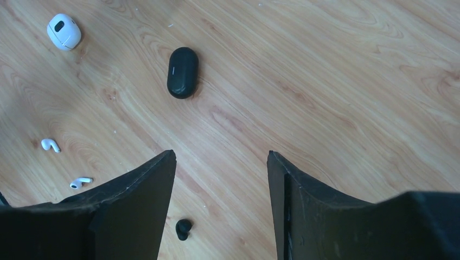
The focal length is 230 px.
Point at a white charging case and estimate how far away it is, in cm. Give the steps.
Pixel: (64, 33)
Edge pixels: (52, 18), (75, 45)
Apparent span = √((75 - 52)² + (45 - 18)²) = 35 px
Actual span ≈ 5.2 cm
Distance from the camera = focal length · actual span / apparent span = 230 · 5.2 / 35 = 34.2 cm
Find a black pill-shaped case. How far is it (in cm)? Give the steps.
Pixel: (183, 70)
Edge pixels: (180, 98), (185, 47)
Apparent span = √((185 - 180)² + (98 - 47)²) = 51 px
Actual span ≈ 6.5 cm
Distance from the camera = focal length · actual span / apparent span = 230 · 6.5 / 51 = 29.3 cm
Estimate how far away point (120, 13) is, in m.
0.349
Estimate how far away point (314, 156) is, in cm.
27.1
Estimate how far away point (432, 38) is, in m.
0.243
